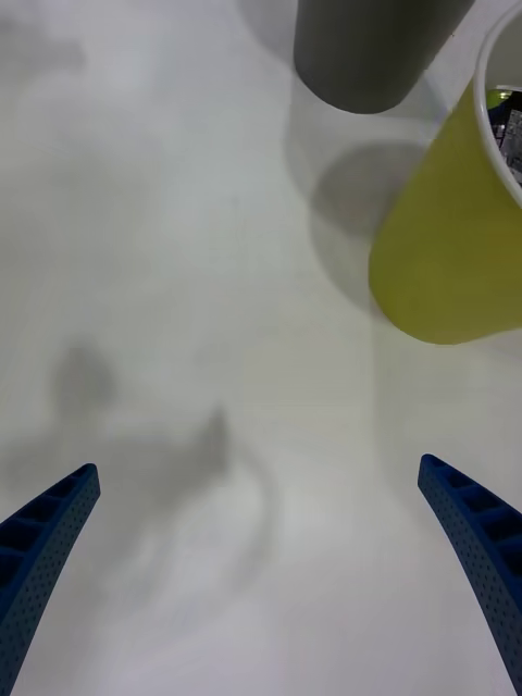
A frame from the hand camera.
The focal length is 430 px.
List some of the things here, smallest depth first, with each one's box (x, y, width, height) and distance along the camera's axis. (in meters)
1. yellow paper cup: [369, 3, 153, 341], 0.316 m
2. dark gray cup: [294, 0, 179, 113], 0.424 m

